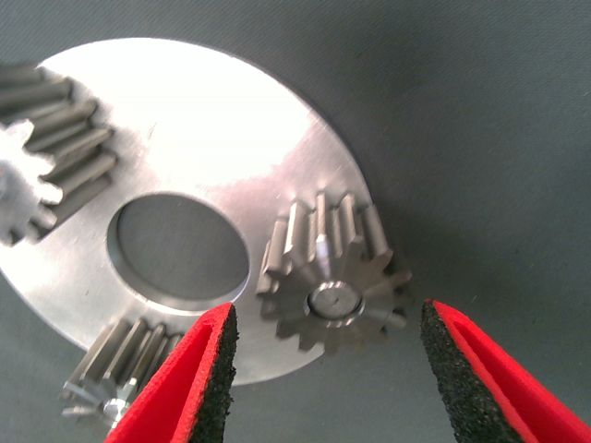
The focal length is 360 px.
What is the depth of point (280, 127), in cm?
9.9
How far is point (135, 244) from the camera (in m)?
0.128
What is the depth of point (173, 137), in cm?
10.1
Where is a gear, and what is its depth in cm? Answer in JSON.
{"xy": [327, 283], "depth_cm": 9.2}
